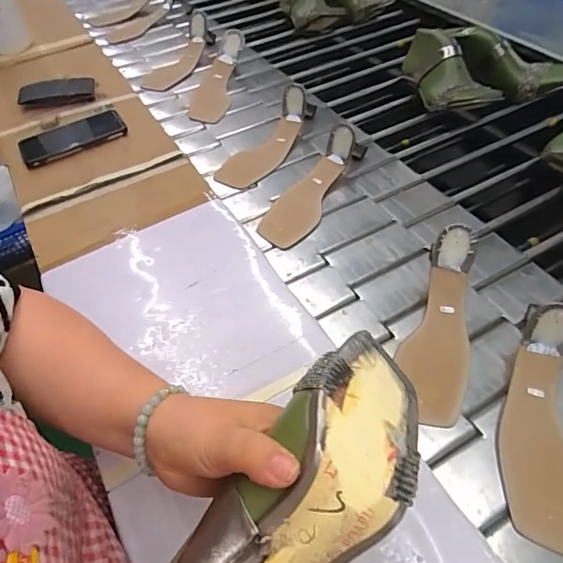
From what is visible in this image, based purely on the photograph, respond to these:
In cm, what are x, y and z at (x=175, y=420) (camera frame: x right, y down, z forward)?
(-7.0, 9.1, 28.1)

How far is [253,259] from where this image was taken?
1.719ft

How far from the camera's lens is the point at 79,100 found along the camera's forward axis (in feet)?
2.427

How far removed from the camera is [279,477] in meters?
0.230

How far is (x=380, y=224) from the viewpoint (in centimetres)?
62.0

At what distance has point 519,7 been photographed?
104.4 centimetres

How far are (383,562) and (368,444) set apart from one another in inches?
5.80

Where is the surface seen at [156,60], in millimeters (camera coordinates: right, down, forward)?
(-289, -511, 973)

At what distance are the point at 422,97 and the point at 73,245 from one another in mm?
664

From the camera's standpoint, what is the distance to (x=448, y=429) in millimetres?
444

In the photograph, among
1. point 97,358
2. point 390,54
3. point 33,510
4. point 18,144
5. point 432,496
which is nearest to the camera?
point 33,510

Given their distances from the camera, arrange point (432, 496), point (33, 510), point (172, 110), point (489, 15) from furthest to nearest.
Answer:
point (489, 15), point (172, 110), point (432, 496), point (33, 510)

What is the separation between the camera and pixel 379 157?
71.2 cm

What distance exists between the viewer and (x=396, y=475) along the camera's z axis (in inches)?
9.74

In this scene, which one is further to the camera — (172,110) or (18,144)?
(172,110)

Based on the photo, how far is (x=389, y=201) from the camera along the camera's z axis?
64.7cm

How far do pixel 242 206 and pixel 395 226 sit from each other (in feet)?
0.737

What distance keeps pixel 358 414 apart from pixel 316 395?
1.04 inches

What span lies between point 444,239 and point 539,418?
0.205 m

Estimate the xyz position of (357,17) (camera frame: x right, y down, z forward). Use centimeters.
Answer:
(17.7, -62.1, 101.5)

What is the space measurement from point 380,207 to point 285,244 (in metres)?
0.156

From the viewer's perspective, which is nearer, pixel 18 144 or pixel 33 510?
pixel 33 510

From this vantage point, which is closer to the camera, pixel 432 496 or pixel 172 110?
pixel 432 496
